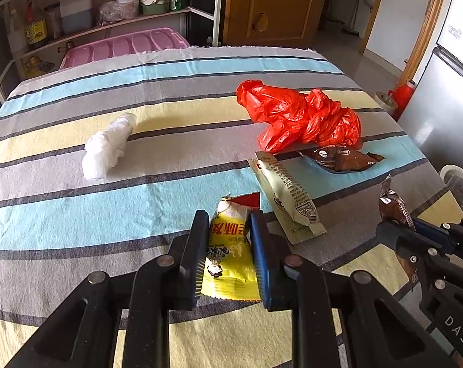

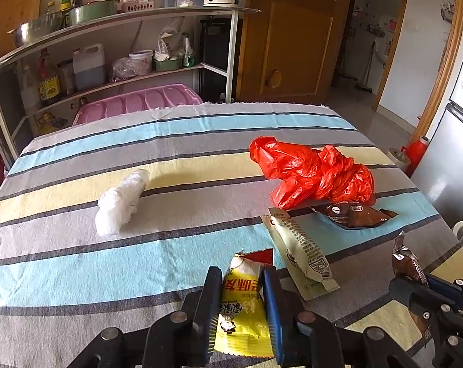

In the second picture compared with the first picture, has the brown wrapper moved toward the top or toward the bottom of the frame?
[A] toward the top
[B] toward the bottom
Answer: B
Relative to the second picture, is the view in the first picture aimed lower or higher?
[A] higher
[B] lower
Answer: B
